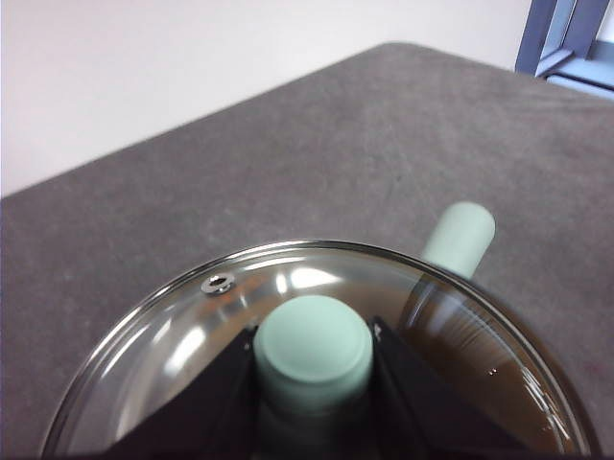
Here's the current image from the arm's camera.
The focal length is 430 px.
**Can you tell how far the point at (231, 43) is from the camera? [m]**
approximately 0.593 meters

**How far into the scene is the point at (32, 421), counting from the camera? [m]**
approximately 0.288 meters

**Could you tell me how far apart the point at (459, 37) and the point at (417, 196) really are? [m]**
approximately 0.712 meters

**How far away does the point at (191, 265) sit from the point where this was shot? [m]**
approximately 0.394 meters

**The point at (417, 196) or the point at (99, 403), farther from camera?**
the point at (417, 196)

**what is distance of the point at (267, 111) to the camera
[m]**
approximately 0.621 meters

